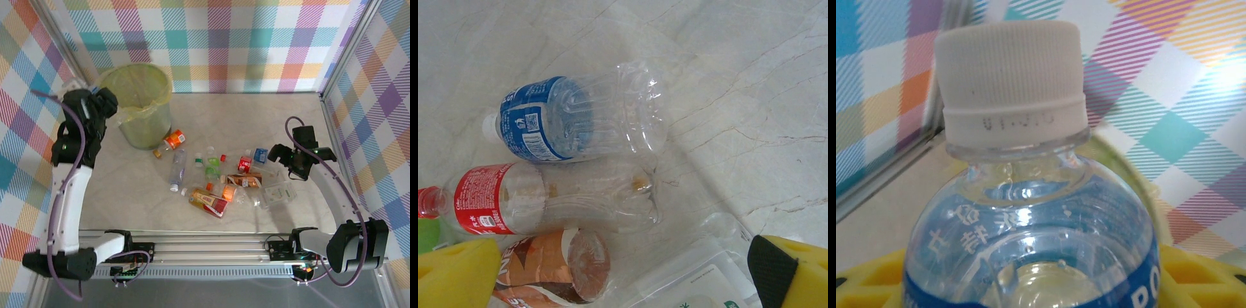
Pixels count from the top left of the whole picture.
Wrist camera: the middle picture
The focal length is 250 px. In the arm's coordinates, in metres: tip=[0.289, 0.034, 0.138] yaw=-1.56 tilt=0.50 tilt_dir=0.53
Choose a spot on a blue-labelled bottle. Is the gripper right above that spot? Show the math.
Blue-labelled bottle: at (572, 122)
Spot straight below the gripper: (655, 202)
Error right in the image ≈ -0.051 m
Error up in the image ≈ 0.055 m
Image right, in the arm's axes = (cos(yaw), sin(yaw)) = (cos(-1.56), sin(-1.56)) = (0.011, -1.000)
Image up, in the arm's axes = (-sin(yaw), cos(yaw)) = (1.000, 0.011)
Move = error right · image right + error up · image up = -0.051 · (0.011, -1.000) + 0.055 · (1.000, 0.011) = (0.054, 0.052) m
New position = tip + move = (0.289, 0.034) + (0.054, 0.052) = (0.343, 0.086) m
Length of the move = √(0.054² + 0.052²) = 0.075 m
Lined up (within 0.02 m)? 0.075 ≥ 0.02, so no
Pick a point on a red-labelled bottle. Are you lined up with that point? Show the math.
Red-labelled bottle: at (547, 200)
Spot straight below the gripper: (655, 202)
Error right in the image ≈ -0.088 m
Error up in the image ≈ -0.003 m
Image right, in the arm's axes = (cos(yaw), sin(yaw)) = (cos(-1.56), sin(-1.56)) = (0.011, -1.000)
Image up, in the arm's axes = (-sin(yaw), cos(yaw)) = (1.000, 0.011)
Move = error right · image right + error up · image up = -0.088 · (0.011, -1.000) + (-0.003) · (1.000, 0.011) = (-0.004, 0.088) m
New position = tip + move = (0.289, 0.034) + (-0.004, 0.088) = (0.285, 0.122) m
Length of the move = √((-0.004)² + 0.088²) = 0.088 m
Lined up (within 0.02 m)? 0.088 ≥ 0.02, so no
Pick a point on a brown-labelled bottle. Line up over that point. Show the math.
Brown-labelled bottle: at (553, 263)
Spot straight below the gripper: (655, 202)
Error right in the image ≈ -0.073 m
Error up in the image ≈ -0.045 m
Image right, in the arm's axes = (cos(yaw), sin(yaw)) = (cos(-1.56), sin(-1.56)) = (0.011, -1.000)
Image up, in the arm's axes = (-sin(yaw), cos(yaw)) = (1.000, 0.011)
Move = error right · image right + error up · image up = -0.073 · (0.011, -1.000) + (-0.045) · (1.000, 0.011) = (-0.046, 0.073) m
New position = tip + move = (0.289, 0.034) + (-0.046, 0.073) = (0.243, 0.107) m
Length of the move = √((-0.046)² + 0.073²) = 0.086 m
Lined up to begin with (within 0.02 m)? 0.086 ≥ 0.02, so no
